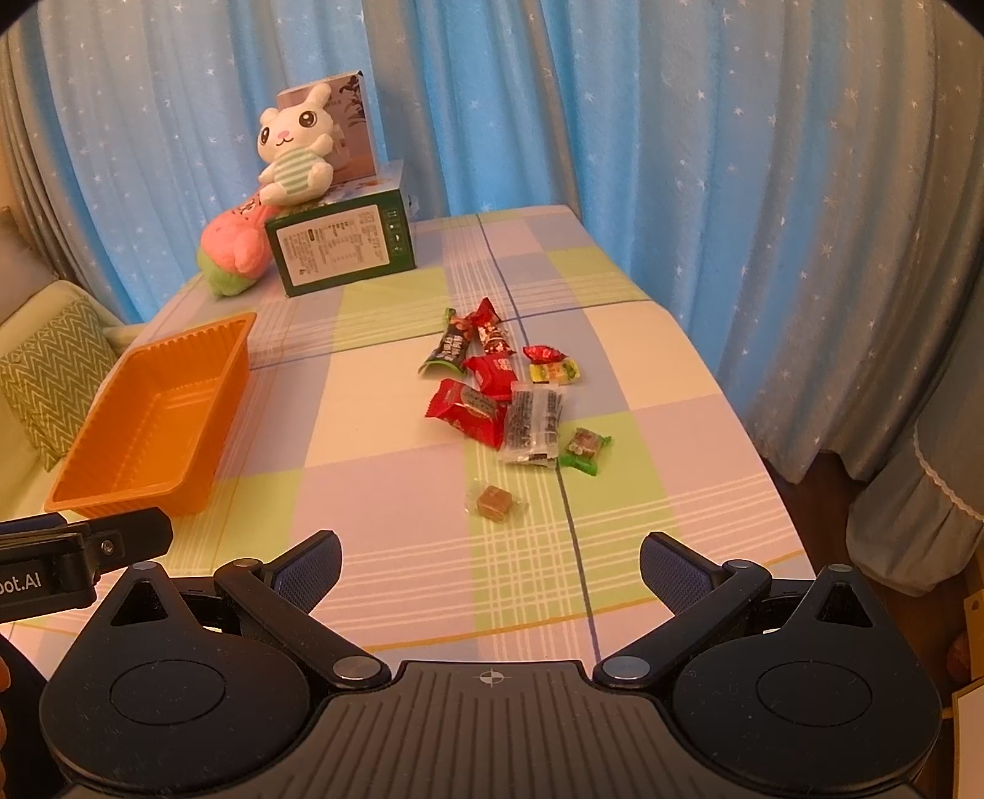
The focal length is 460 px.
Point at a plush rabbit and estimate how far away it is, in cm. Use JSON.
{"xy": [295, 139], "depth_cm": 51.8}
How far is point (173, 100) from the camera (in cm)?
69.6
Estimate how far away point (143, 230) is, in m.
1.003
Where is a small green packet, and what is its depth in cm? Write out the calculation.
Pixel: (585, 445)
Edge pixels: (576, 468), (592, 432)
Size in the image = sqrt((592 - 576)^2 + (468 - 432)^2) = 39 px
Actual size ≈ 3.1 cm
Distance from the camera = focal length * actual size / size in the image = 460 * 3.1 / 39 = 36.6 cm
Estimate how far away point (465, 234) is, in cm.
73.1
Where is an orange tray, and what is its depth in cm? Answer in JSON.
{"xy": [148, 445], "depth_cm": 43.5}
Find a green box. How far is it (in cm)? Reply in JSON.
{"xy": [353, 234], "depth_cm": 59.0}
